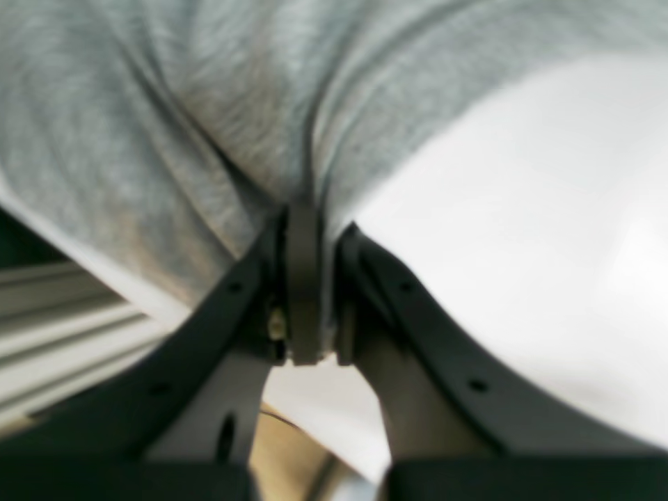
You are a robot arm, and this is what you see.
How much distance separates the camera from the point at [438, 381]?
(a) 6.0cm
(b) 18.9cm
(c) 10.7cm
a
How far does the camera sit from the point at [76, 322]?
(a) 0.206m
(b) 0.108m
a
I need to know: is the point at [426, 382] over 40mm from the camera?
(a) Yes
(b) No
a
